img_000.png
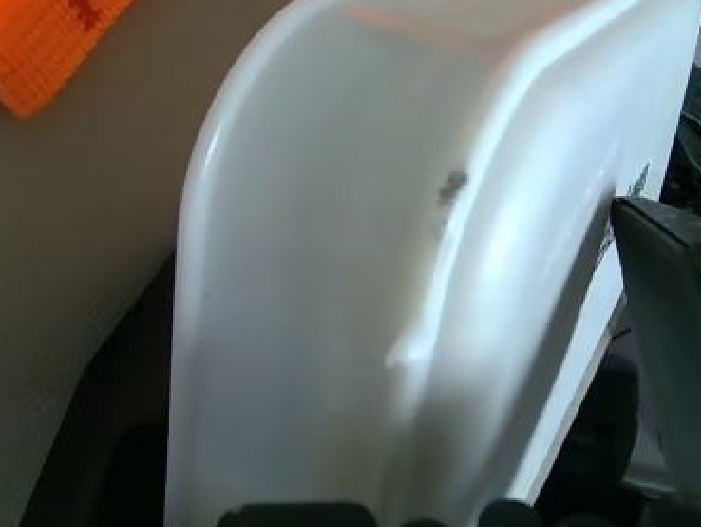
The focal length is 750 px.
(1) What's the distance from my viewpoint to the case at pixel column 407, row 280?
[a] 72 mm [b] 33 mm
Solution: a
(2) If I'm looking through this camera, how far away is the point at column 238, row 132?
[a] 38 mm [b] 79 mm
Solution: b
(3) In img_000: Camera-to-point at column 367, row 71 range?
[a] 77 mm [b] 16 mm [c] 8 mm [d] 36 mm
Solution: a
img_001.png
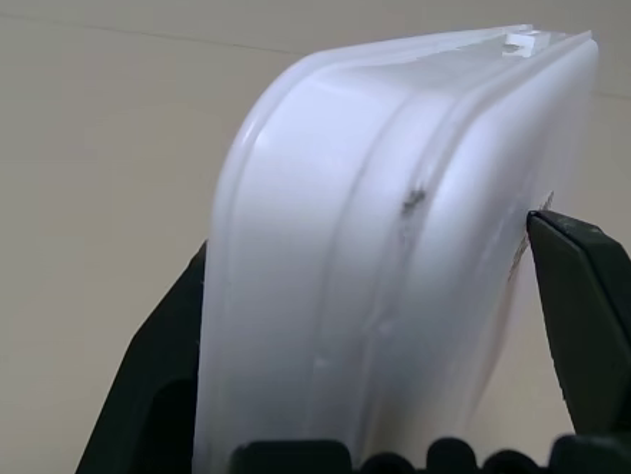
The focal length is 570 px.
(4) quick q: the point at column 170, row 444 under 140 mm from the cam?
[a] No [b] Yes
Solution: b
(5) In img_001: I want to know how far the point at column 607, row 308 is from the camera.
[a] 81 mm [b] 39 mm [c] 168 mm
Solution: a
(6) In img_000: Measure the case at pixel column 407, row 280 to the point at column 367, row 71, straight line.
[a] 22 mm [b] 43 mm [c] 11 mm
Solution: a
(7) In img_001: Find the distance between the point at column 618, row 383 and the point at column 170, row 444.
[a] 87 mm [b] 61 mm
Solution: b
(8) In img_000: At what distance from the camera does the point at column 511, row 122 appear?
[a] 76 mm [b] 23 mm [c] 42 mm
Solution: a
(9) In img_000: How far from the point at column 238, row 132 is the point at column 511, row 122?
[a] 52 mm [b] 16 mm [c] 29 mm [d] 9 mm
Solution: c
